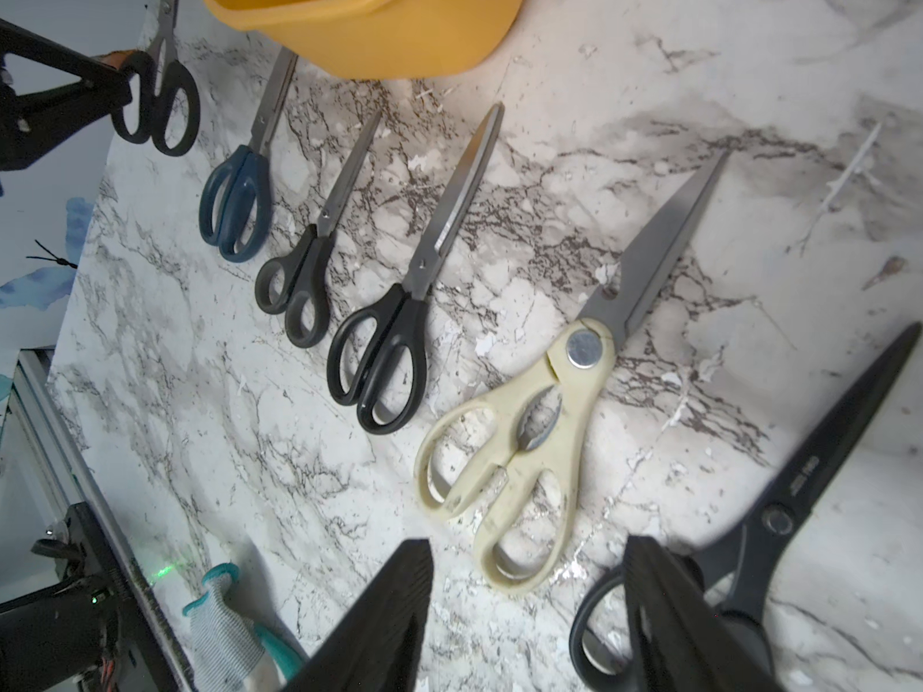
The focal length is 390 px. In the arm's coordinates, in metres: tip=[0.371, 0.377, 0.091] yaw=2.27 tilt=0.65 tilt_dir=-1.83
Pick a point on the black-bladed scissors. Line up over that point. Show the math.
Black-bladed scissors: pixel (746, 553)
Where the gripper would land: (588, 480)
Gap right in the picture ≈ 0.058 m
Gap up in the picture ≈ -0.016 m
Picture right, in the arm's axes = (cos(yaw), sin(yaw)) = (cos(2.27), sin(2.27)) = (-0.644, 0.765)
Picture up, in the arm's axes = (-sin(yaw), cos(yaw)) = (-0.765, -0.644)
Move = gap right × picture right + gap up × picture up = 0.058 × (-0.644, 0.765) + (-0.016) × (-0.765, -0.644) = (-0.025, 0.055) m
Goal = tip + move = (0.371, 0.377) + (-0.025, 0.055) = (0.346, 0.432) m
Distance to move = √((-0.025)² + 0.055²) = 0.060 m
Lined up to begin with (within 0.02 m)? 0.060 ≥ 0.02, so no
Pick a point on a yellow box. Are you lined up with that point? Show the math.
Yellow box: pixel (365, 39)
Where the gripper would land: (588, 480)
Gap right in the picture ≈ -0.078 m
Gap up in the picture ≈ 0.169 m
Picture right, in the arm's axes = (cos(yaw), sin(yaw)) = (cos(2.27), sin(2.27)) = (-0.644, 0.765)
Picture up, in the arm's axes = (-sin(yaw), cos(yaw)) = (-0.765, -0.644)
Move = gap right × picture right + gap up × picture up = -0.078 × (-0.644, 0.765) + 0.169 × (-0.765, -0.644) = (-0.079, -0.169) m
Goal = tip + move = (0.371, 0.377) + (-0.079, -0.169) = (0.292, 0.208) m
Distance to move = √((-0.079)² + (-0.169)²) = 0.187 m
Lined up (within 0.02 m)? 0.187 ≥ 0.02, so no
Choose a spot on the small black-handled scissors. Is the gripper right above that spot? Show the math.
Small black-handled scissors: pixel (303, 265)
Where the gripper would land: (588, 480)
Gap right in the picture ≈ -0.166 m
Gap up in the picture ≈ 0.101 m
Picture right, in the arm's axes = (cos(yaw), sin(yaw)) = (cos(2.27), sin(2.27)) = (-0.644, 0.765)
Picture up, in the arm's axes = (-sin(yaw), cos(yaw)) = (-0.765, -0.644)
Move = gap right × picture right + gap up × picture up = -0.166 × (-0.644, 0.765) + 0.101 × (-0.765, -0.644) = (0.030, -0.192) m
Goal = tip + move = (0.371, 0.377) + (0.030, -0.192) = (0.401, 0.185) m
Distance to move = √(0.030² + (-0.192)²) = 0.194 m
Lined up (within 0.02 m)? 0.194 ≥ 0.02, so no
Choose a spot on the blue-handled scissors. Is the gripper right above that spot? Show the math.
Blue-handled scissors: pixel (238, 179)
Where the gripper would land: (588, 480)
Gap right in the picture ≈ -0.224 m
Gap up in the picture ≈ 0.157 m
Picture right, in the arm's axes = (cos(yaw), sin(yaw)) = (cos(2.27), sin(2.27)) = (-0.644, 0.765)
Picture up, in the arm's axes = (-sin(yaw), cos(yaw)) = (-0.765, -0.644)
Move = gap right × picture right + gap up × picture up = -0.224 × (-0.644, 0.765) + 0.157 × (-0.765, -0.644) = (0.024, -0.272) m
Goal = tip + move = (0.371, 0.377) + (0.024, -0.272) = (0.395, 0.105) m
Distance to move = √(0.024² + (-0.272)²) = 0.273 m
Lined up (within 0.02 m)? 0.273 ≥ 0.02, so no
